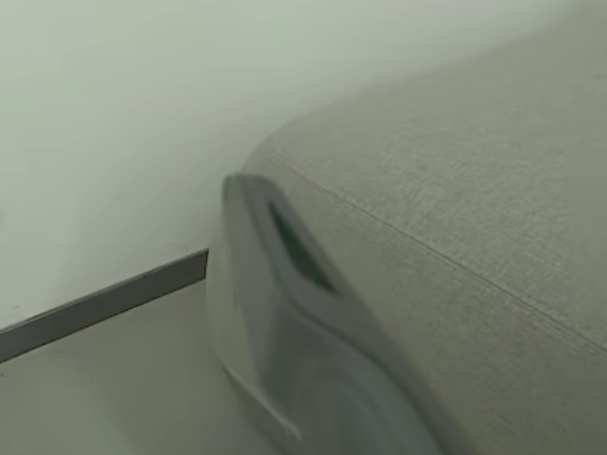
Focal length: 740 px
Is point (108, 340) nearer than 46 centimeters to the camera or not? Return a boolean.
false
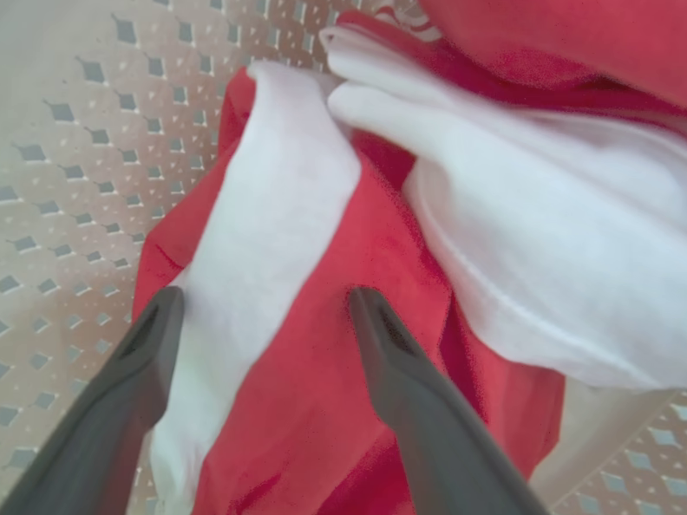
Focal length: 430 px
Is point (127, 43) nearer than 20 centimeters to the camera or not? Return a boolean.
true
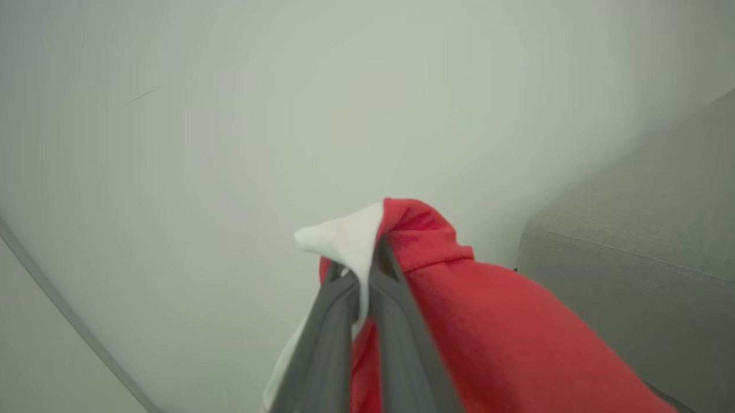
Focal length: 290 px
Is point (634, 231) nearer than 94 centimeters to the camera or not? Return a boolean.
true
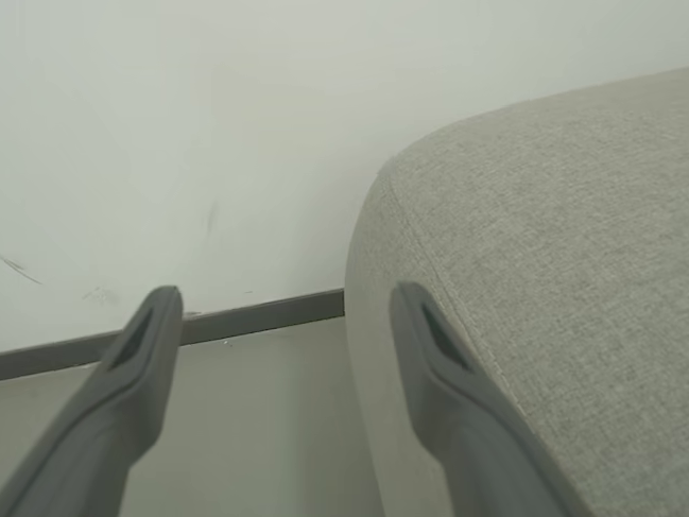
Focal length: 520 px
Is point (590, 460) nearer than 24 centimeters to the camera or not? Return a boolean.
true
